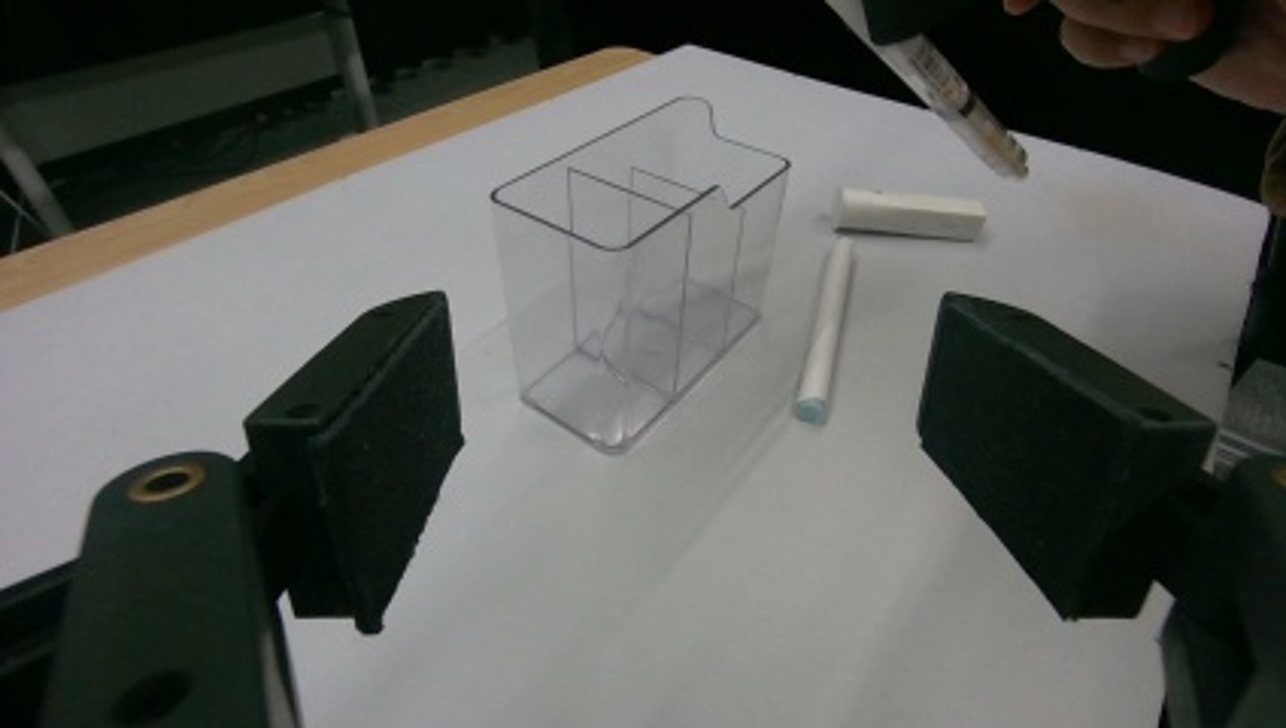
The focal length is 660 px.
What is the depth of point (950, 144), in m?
0.518
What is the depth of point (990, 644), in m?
0.221
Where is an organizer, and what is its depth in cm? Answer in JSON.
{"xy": [617, 329], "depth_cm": 23.5}
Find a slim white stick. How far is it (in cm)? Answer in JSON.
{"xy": [820, 365], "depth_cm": 30.7}
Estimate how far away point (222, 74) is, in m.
1.528
